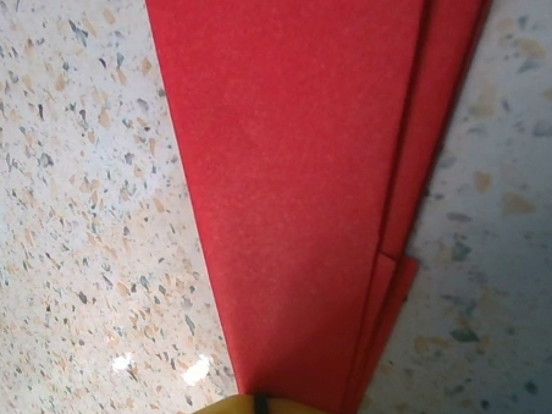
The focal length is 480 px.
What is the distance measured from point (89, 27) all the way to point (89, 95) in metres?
0.013

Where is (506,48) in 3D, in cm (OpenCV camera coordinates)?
(2.5, -1.7, 5.3)

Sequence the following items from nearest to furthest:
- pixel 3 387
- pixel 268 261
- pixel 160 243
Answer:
1. pixel 268 261
2. pixel 160 243
3. pixel 3 387

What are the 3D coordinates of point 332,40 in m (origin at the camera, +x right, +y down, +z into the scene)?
(0.007, -0.021, 0.063)

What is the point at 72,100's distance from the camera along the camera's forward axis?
4.12 inches

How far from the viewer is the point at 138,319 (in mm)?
110

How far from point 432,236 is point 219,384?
58 mm

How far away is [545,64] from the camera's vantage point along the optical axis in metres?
0.052

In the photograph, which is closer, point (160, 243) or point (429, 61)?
point (429, 61)

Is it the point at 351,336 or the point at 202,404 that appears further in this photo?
the point at 202,404

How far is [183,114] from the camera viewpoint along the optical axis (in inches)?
3.23

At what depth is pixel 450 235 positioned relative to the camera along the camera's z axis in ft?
0.202

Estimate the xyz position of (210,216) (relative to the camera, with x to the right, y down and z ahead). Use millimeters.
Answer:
(-12, 2, 84)

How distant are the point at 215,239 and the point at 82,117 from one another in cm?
4.5

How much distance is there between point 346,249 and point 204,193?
2.8 centimetres

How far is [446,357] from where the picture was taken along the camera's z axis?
65 mm

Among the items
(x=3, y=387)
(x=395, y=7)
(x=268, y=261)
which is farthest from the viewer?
(x=3, y=387)

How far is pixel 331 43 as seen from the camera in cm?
6.3

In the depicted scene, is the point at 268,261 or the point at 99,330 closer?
the point at 268,261

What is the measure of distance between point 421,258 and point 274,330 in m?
0.029

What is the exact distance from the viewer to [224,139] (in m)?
0.078

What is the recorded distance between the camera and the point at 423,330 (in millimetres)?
67
